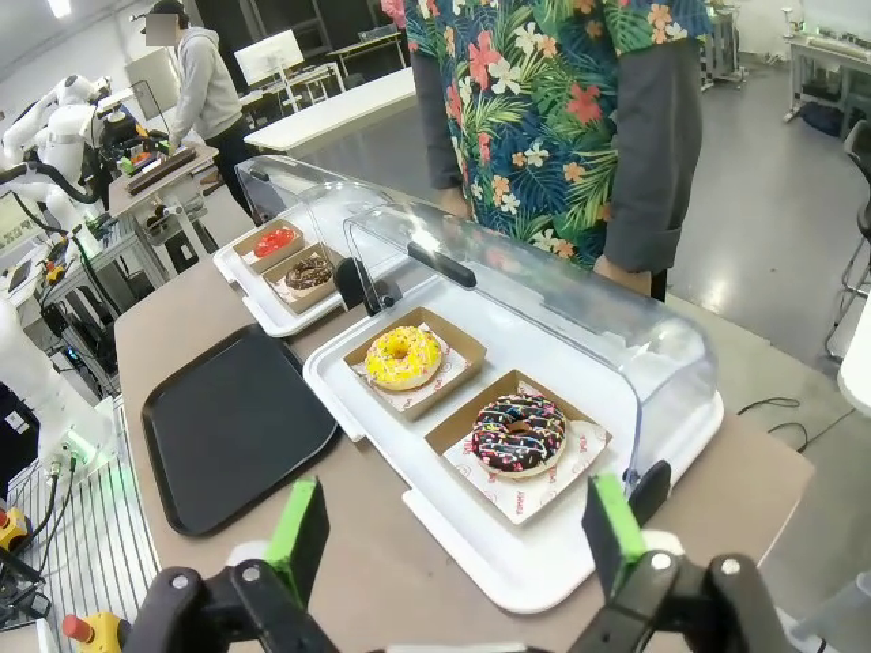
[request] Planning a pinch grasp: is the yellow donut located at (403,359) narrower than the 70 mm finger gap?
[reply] nope
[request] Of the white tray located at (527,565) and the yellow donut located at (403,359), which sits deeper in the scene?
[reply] the yellow donut
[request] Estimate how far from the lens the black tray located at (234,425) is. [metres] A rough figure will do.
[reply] 0.64 m
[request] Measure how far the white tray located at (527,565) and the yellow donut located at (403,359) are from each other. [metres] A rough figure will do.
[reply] 0.29 m
